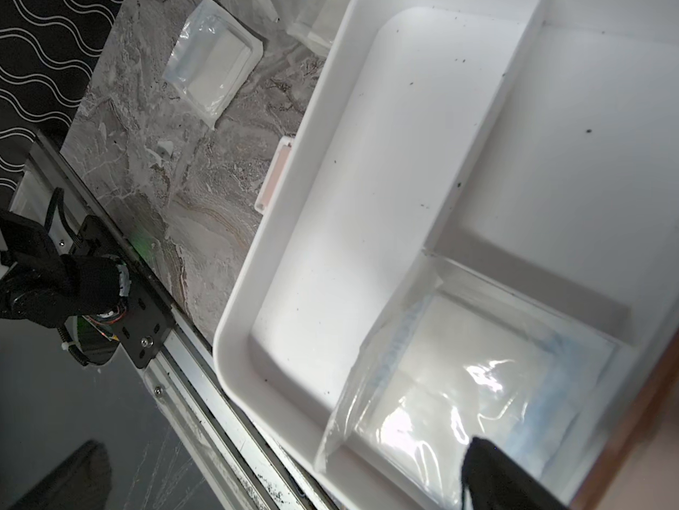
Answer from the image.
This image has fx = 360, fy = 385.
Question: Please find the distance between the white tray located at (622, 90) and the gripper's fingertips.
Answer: 0.175 m

